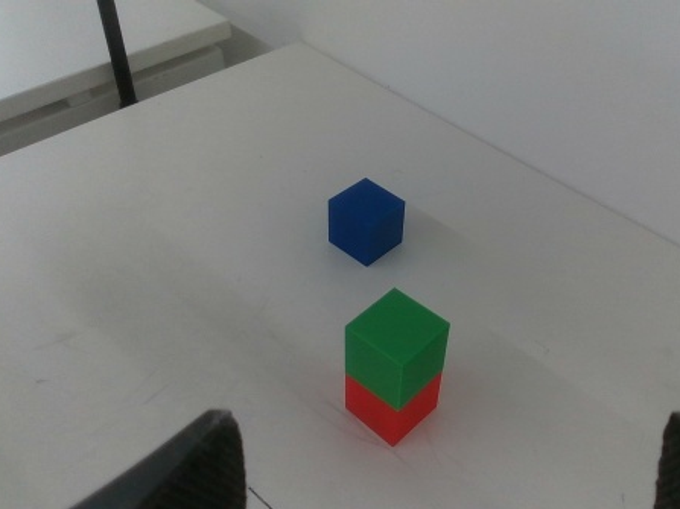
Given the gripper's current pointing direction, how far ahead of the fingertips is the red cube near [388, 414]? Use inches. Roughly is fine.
The forward distance from the fingertips along the gripper's pointing direction to the red cube near [388, 414] is 12 in.
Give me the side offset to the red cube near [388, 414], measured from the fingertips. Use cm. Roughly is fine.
The off-center distance of the red cube near [388, 414] from the gripper centerline is 3 cm to the left.
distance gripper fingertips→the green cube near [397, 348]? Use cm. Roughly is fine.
Straight-line range from the fingertips to the green cube near [397, 348]: 32 cm.
